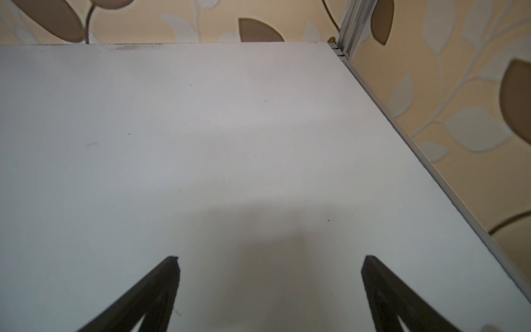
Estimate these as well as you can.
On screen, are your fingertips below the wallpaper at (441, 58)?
yes
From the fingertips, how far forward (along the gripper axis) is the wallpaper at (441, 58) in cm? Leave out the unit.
23.2
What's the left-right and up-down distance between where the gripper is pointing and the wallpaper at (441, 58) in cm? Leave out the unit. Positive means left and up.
[-24.1, 9.5]
